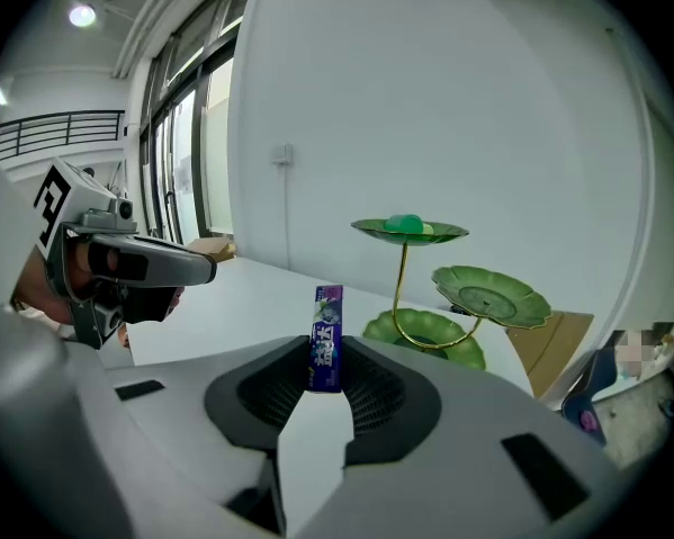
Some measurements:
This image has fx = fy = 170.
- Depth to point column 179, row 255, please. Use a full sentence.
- The camera's distance to point column 179, row 255 comes out to 10.3cm.
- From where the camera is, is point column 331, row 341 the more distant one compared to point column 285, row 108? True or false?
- false
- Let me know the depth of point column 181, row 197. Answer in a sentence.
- The distance from the camera to point column 181, row 197 is 148.3cm.
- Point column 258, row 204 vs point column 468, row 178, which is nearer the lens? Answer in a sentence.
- Looking at point column 258, row 204 and point column 468, row 178, the camera sits closer to point column 468, row 178.
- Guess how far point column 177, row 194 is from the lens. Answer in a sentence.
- Point column 177, row 194 has a depth from the camera of 149.6cm.
